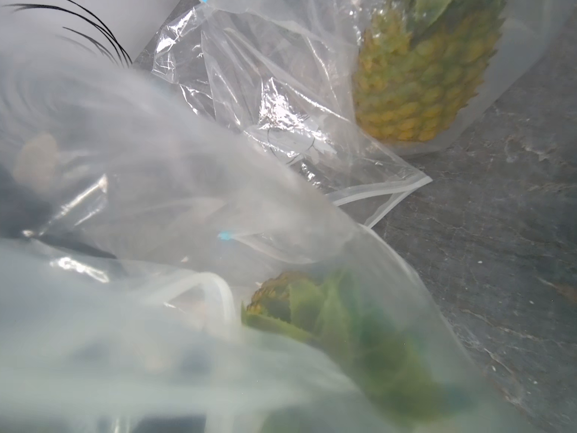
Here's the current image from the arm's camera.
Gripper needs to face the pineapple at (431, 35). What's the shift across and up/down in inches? right by 5 in; up by 4 in
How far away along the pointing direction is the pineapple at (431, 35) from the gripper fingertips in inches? 5 in
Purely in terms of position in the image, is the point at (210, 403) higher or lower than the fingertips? lower
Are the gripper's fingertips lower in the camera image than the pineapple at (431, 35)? yes
